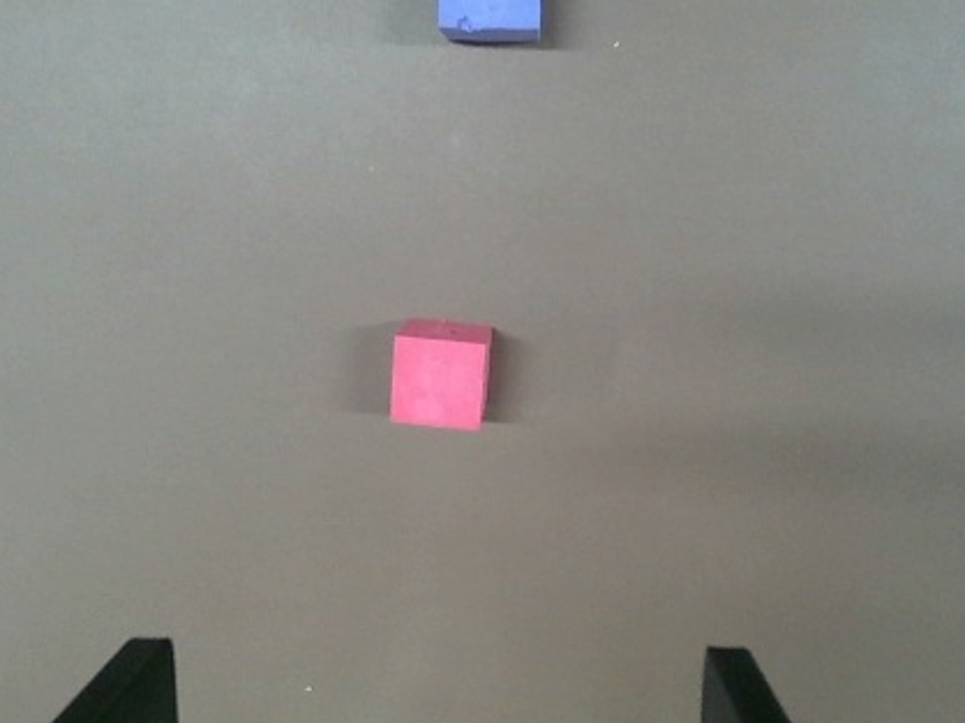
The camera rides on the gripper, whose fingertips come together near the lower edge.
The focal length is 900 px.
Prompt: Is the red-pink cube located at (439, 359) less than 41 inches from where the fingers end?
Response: yes

